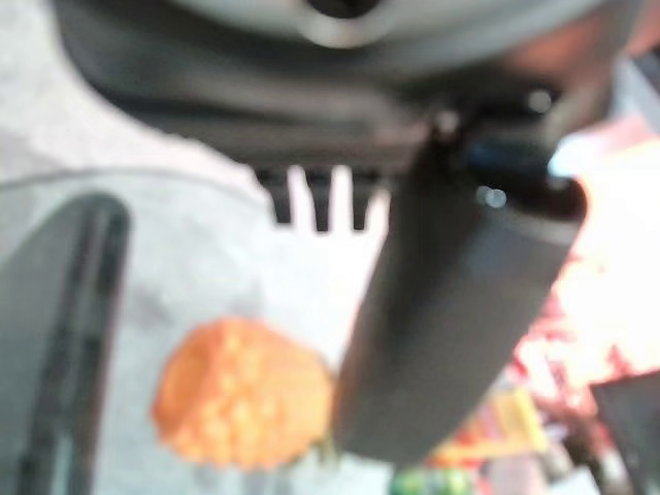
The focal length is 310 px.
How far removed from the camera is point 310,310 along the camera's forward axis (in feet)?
1.427

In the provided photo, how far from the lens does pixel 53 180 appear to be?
22.1cm

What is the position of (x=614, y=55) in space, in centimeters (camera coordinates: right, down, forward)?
(3.6, -2.7, 4.2)

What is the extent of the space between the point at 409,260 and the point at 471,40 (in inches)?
1.43

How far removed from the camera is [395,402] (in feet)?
0.255

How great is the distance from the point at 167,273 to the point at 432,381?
0.879ft

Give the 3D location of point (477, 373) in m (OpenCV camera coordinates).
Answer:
(0.029, 0.025, 0.069)

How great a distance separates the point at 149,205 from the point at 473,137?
30.4 centimetres

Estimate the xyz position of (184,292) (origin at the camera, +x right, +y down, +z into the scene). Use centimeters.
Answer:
(-14.3, 3.0, 28.1)

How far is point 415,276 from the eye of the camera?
6.2 cm

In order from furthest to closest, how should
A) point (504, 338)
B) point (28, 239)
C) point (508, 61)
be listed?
1. point (28, 239)
2. point (504, 338)
3. point (508, 61)

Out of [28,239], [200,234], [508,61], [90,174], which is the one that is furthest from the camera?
[200,234]

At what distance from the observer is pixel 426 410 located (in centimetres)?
7.8

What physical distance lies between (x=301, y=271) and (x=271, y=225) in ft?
0.256

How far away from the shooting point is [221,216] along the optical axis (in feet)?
1.169

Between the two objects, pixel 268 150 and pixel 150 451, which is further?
pixel 150 451

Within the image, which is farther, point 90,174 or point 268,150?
point 90,174

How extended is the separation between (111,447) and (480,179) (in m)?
0.249

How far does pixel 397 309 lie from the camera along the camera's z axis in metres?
0.067

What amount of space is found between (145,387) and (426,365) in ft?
0.750

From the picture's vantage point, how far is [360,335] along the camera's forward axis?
7.9 centimetres

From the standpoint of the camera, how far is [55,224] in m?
0.209

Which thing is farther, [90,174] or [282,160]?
[90,174]
